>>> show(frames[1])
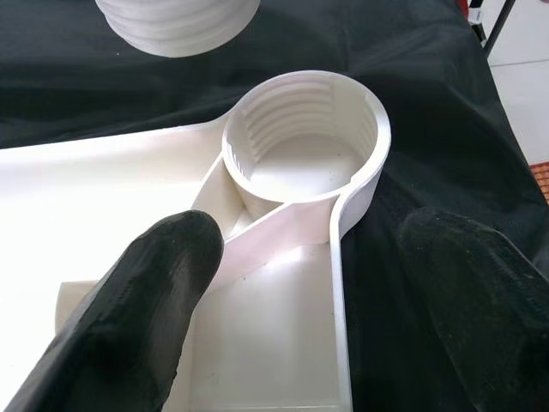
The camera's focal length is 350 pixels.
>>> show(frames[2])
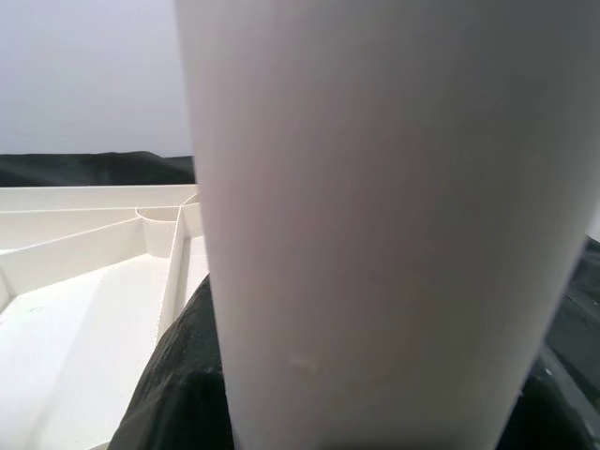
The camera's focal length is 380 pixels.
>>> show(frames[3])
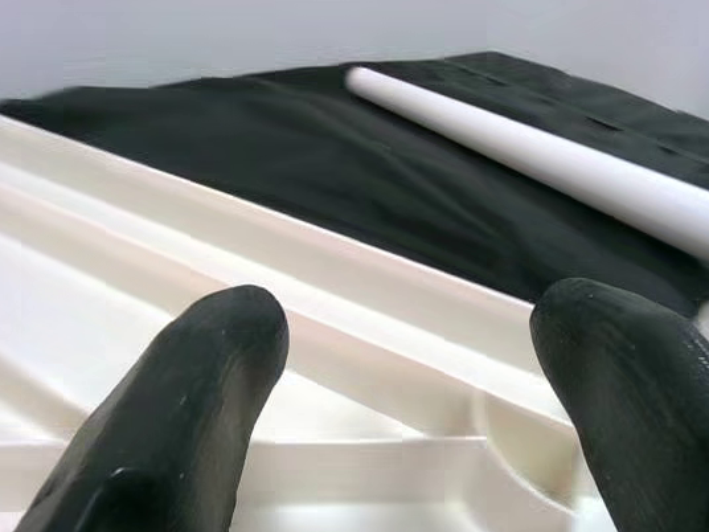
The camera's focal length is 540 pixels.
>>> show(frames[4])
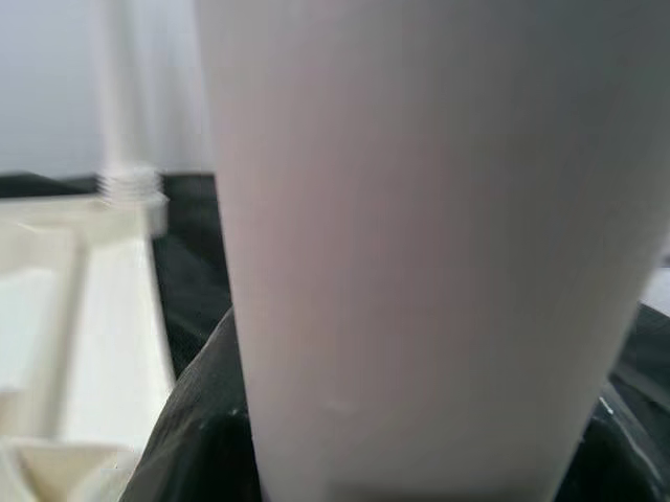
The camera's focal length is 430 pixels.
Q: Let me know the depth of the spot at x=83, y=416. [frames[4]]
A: Around 16.8cm.
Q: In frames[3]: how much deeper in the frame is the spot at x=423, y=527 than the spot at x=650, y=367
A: Estimated 7.9cm.
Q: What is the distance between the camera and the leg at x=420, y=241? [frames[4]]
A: Its depth is about 4.5cm.
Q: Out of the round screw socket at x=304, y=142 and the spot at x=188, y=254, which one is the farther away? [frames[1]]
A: I'd go with the round screw socket at x=304, y=142.
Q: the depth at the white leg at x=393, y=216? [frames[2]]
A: About 4.6cm.
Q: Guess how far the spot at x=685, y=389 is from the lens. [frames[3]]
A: The camera is 6.2cm from the spot at x=685, y=389.
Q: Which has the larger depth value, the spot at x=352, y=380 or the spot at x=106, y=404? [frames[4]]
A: The spot at x=106, y=404, by depth.
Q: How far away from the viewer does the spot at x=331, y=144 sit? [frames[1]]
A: Roughly 14.3cm.
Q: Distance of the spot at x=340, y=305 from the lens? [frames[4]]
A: 4.9cm.
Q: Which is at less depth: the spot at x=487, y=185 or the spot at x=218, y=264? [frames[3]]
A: The spot at x=218, y=264.
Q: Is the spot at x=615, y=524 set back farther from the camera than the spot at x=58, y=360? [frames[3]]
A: No
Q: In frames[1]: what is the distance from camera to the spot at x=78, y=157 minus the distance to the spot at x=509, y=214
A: The spot at x=78, y=157 is 2.0cm farther back.
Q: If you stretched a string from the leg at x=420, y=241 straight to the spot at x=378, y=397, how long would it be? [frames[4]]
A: About 2.2cm.
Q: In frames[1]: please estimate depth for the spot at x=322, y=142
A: The depth is 14.5cm.
